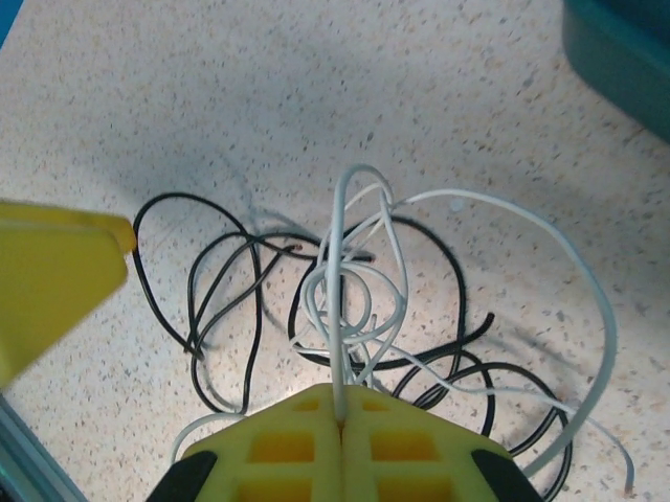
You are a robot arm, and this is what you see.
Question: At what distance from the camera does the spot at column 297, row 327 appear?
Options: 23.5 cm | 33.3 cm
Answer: 23.5 cm

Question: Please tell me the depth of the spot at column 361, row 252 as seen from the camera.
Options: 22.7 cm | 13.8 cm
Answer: 22.7 cm

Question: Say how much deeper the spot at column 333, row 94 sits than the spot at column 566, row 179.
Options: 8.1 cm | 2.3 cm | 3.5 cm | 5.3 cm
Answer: 5.3 cm

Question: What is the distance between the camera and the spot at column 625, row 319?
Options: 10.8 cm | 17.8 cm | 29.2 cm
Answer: 17.8 cm

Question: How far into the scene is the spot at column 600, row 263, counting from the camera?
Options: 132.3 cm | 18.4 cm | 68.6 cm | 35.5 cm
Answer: 18.4 cm

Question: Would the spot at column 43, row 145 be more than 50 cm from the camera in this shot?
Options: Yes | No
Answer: No

